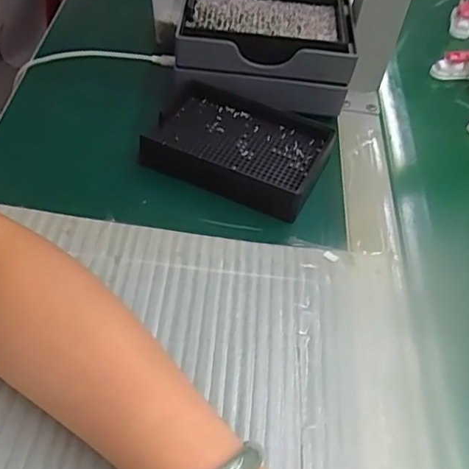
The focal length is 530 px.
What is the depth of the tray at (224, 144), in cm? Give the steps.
Edges: (160, 116), (318, 179)
True size ≈ 14.1 cm
Apparent size = √((318 - 160)² + (179 - 116)²) = 170 px
Depth = focal length · true size / apparent size = 530 · 14.1 / 170 = 44.0 cm
